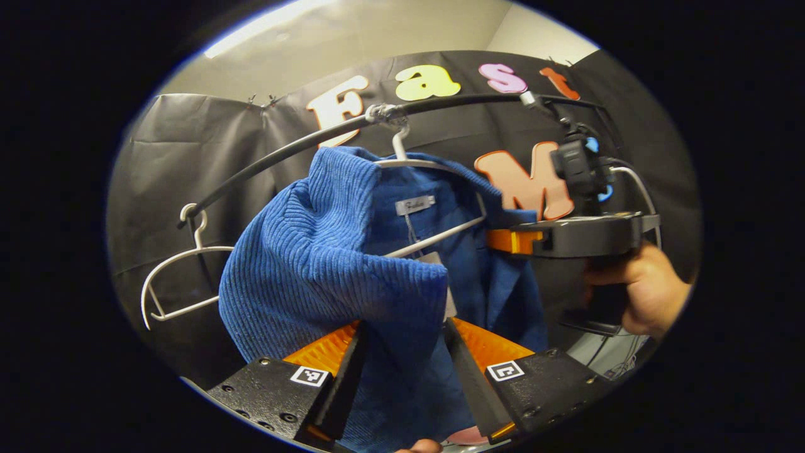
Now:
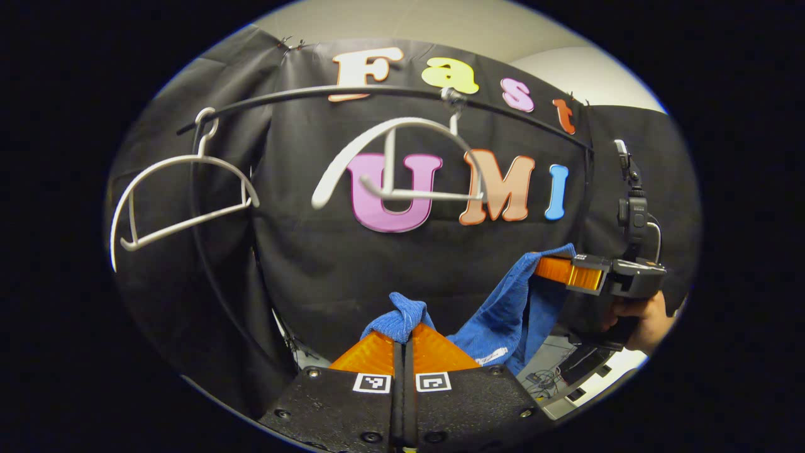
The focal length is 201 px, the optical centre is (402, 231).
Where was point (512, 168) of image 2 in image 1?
[535, 160]
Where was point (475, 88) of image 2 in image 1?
[457, 87]
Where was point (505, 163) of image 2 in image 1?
[525, 157]
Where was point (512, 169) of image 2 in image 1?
[536, 161]
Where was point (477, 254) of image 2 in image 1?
[530, 270]
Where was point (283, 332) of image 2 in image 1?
hidden
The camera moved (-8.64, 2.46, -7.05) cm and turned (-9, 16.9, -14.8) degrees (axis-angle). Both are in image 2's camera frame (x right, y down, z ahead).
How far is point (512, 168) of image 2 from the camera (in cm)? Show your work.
In image 1: (535, 160)
Lens distortion: too large to triangulate
Depth by eye ~ 64.5 cm
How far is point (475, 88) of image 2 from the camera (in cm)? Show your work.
In image 1: (457, 87)
Lens distortion: too large to triangulate
Depth by eye ~ 55.9 cm
